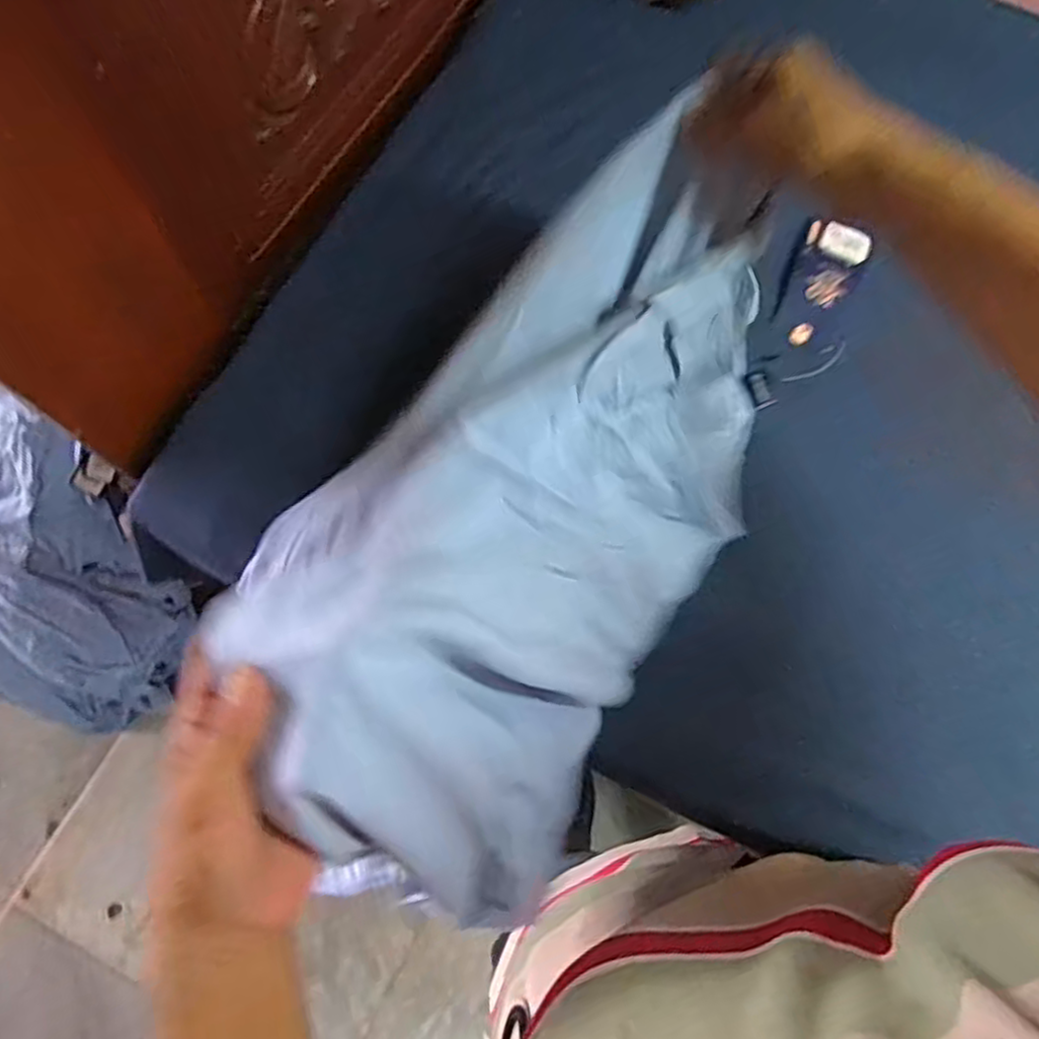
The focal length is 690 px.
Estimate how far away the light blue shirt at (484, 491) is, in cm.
36.2
